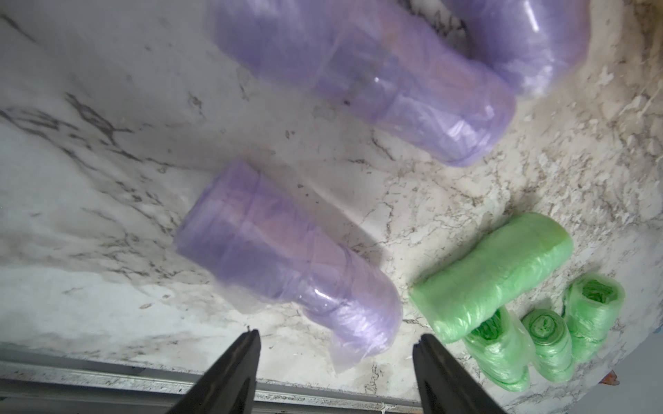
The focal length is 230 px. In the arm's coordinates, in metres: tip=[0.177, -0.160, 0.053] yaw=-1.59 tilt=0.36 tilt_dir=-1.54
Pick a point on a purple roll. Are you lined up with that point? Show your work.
Purple roll: pixel (355, 50)
Spot straight below the gripper: (330, 330)
Gap right in the image ≈ 0.010 m
Gap up in the image ≈ 0.096 m
Image right, in the arm's axes = (cos(yaw), sin(yaw)) = (cos(-1.59), sin(-1.59)) = (-0.019, -1.000)
Image up, in the arm's axes = (-sin(yaw), cos(yaw)) = (1.000, -0.019)
Move = gap right × image right + gap up × image up = 0.010 × (-0.019, -1.000) + 0.096 × (1.000, -0.019) = (0.096, -0.012) m
Goal = tip + move = (0.177, -0.160) + (0.096, -0.012) = (0.273, -0.172) m
Length of the move = √(0.096² + (-0.012)²) = 0.097 m
Lined up (within 0.02 m)? 0.097 ≥ 0.02, so no
